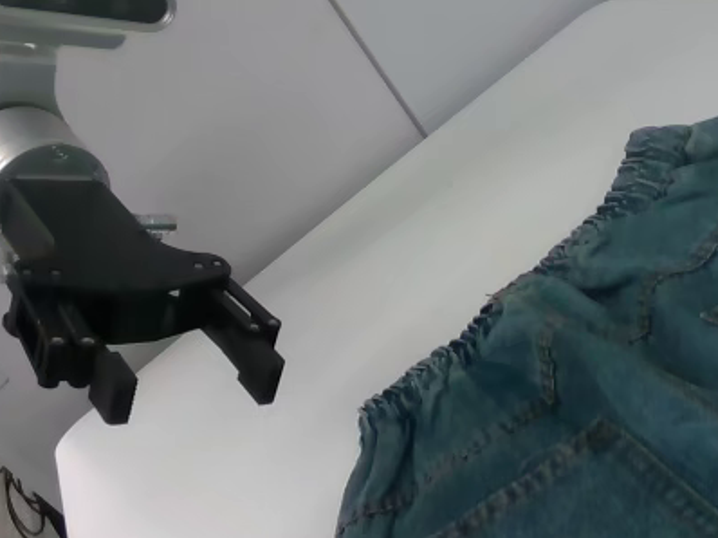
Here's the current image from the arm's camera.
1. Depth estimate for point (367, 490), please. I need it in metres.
0.518 metres
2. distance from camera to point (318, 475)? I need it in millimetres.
599 millimetres
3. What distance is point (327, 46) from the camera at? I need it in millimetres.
917 millimetres
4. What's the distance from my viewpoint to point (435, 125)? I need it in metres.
0.976 metres
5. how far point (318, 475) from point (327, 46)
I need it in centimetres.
43.8 centimetres
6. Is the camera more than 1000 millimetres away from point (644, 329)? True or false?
false
